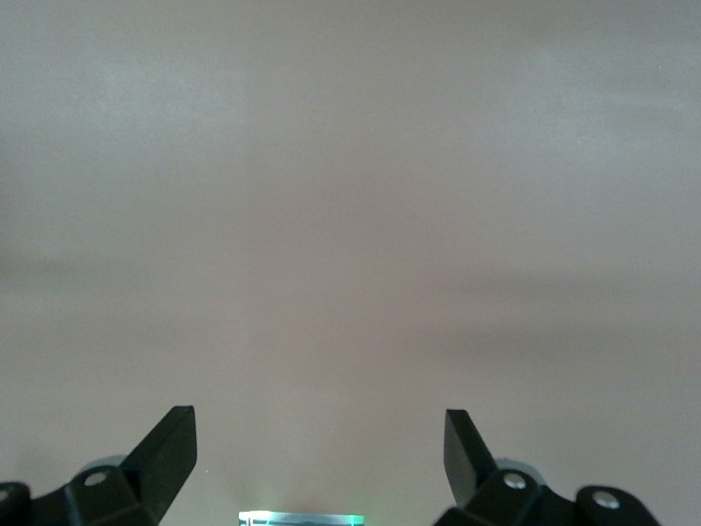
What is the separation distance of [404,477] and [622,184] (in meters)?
0.522

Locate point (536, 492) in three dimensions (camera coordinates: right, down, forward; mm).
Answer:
(44, 55, 101)

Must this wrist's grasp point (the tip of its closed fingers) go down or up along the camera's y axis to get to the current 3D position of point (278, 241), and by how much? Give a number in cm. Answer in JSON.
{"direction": "up", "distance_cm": 9.1}

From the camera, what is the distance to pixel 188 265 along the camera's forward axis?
22.66 inches

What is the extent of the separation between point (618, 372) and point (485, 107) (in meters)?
0.424

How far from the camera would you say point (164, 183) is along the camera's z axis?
21.74 inches

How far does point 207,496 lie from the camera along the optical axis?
0.654 meters

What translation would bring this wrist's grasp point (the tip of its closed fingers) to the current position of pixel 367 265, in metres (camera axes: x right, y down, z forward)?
(0.030, -0.058, 0.413)

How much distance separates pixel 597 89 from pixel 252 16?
1.440 feet

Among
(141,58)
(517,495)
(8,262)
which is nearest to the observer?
(517,495)

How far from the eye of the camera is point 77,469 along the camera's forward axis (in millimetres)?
642

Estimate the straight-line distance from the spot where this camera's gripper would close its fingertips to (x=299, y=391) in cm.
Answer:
47.4

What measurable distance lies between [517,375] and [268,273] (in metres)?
0.385

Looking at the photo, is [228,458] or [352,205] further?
[228,458]

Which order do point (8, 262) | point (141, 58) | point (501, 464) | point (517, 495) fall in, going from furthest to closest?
point (501, 464) > point (8, 262) > point (141, 58) > point (517, 495)

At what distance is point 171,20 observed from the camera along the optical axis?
0.511m

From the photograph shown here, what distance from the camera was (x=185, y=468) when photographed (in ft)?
0.464

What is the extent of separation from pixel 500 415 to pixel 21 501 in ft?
2.059

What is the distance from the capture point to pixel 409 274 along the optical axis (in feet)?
1.903

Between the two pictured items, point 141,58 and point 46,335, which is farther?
point 46,335

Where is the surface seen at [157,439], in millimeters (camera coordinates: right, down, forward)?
(-58, 52, 125)

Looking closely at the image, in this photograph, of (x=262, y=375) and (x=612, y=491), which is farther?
(x=262, y=375)

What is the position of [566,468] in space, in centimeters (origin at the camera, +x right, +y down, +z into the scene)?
(32.8, 31.3, 64.6)

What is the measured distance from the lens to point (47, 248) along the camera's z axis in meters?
0.569

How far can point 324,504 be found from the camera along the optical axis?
65.8 centimetres

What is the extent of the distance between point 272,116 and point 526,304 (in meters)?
0.425

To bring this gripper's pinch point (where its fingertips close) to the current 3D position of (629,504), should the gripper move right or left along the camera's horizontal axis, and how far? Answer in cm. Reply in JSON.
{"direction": "right", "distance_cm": 7.2}
